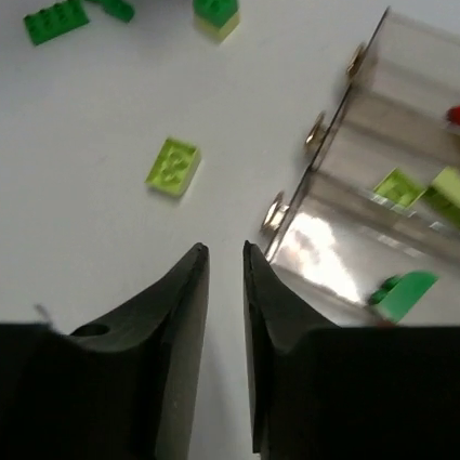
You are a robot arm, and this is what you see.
### To tow the dark green brick at (215, 4) over to the dark green lego at (64, 16), which way should the robot drag it, left or right?
left

### In the camera image, which side of the dark green lego at (64, 16), right or left, is the one farther from the gripper?
left

